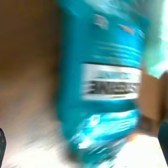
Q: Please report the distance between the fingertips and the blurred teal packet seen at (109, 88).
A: 4.4 cm
